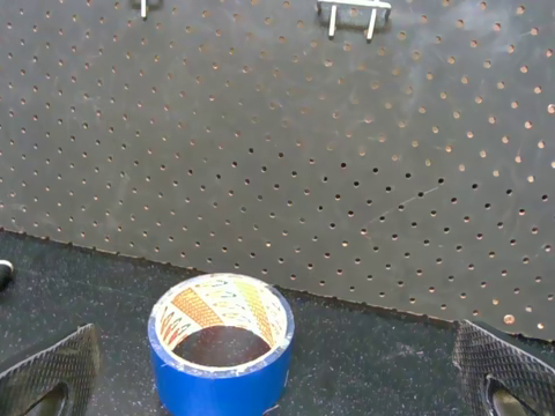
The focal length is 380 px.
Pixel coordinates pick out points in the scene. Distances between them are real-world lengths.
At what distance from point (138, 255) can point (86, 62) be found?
0.18 m

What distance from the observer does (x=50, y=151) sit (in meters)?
0.35

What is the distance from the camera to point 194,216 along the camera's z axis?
13.46 inches

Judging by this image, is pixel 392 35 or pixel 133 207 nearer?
pixel 392 35

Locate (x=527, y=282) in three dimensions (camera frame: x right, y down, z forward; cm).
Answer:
(20.3, 6.0, 30.4)

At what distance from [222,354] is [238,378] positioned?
0.228 feet

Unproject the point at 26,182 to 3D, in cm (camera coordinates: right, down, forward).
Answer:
(-24.4, -2.5, 36.5)

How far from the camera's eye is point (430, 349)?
0.974 ft

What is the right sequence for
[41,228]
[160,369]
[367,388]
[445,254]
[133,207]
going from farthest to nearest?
[41,228]
[133,207]
[445,254]
[367,388]
[160,369]

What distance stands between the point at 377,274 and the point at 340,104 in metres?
0.15

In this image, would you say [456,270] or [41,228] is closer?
[456,270]

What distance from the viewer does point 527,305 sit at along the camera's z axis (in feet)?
1.01

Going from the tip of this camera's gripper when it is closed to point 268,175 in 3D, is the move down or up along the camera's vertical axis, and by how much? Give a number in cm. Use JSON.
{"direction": "up", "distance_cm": 6.0}

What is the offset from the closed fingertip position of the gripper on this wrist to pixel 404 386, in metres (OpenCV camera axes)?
(0.089, 0.095, 0.166)

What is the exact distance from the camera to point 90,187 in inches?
13.92

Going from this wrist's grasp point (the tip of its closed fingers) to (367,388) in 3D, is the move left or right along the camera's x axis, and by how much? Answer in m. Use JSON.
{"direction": "right", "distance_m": 0.062}

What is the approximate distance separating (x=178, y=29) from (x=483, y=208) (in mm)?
286

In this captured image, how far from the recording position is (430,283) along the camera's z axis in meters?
0.32

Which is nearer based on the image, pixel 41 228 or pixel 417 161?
pixel 417 161

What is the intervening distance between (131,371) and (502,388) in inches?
9.47

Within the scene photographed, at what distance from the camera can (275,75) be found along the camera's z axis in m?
0.31

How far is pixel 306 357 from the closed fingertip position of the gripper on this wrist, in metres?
0.20

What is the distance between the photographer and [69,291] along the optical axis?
0.32 meters

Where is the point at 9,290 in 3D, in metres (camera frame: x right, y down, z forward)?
(-0.222, 0.068, 0.311)

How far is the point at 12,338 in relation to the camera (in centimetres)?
27.0

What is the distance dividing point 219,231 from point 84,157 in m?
0.14

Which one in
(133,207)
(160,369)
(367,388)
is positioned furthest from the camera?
(133,207)
